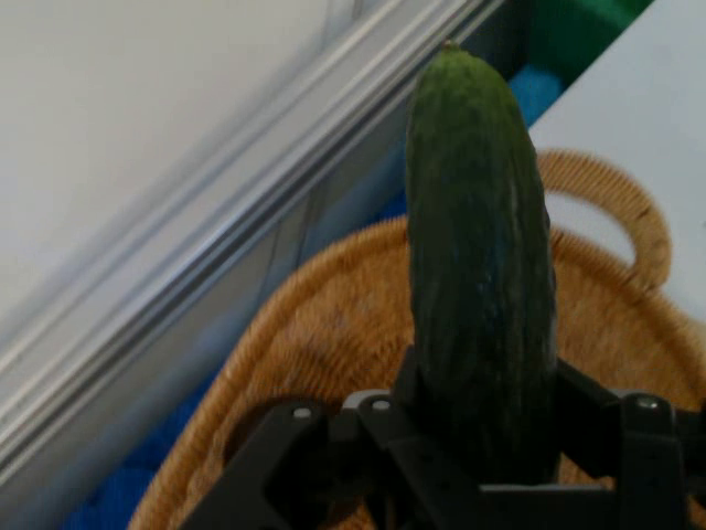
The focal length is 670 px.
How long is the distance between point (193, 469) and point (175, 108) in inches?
12.40

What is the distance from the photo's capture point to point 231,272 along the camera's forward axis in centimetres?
61.6

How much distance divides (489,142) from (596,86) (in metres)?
0.433

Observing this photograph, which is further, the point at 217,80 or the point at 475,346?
the point at 217,80

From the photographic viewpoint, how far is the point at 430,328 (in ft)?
0.470

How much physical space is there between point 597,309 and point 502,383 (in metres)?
0.272

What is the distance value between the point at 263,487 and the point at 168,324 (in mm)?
492

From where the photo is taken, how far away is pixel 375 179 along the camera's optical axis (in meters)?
0.712

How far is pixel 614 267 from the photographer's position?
36.3 centimetres

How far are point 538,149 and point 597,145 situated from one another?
0.138 ft

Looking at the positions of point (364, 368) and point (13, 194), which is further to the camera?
point (13, 194)

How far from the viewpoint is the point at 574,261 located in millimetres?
379

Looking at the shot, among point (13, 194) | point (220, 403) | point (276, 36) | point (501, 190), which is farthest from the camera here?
point (276, 36)

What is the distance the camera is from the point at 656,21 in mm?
536

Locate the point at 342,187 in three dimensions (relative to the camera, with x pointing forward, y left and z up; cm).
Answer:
(67.3, 1.1, 7.8)

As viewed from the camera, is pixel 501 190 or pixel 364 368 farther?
pixel 364 368

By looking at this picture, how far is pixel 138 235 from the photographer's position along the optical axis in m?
0.565

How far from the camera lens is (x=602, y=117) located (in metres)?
0.508

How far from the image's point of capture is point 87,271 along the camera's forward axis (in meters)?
0.557

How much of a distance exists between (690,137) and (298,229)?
34.7 centimetres

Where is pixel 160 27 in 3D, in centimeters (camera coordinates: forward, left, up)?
(51.8, 14.9, 18.3)

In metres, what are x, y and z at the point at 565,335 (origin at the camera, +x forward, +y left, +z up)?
(0.413, -0.130, -0.044)

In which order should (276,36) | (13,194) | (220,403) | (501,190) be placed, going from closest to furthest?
(501,190) < (220,403) < (13,194) < (276,36)
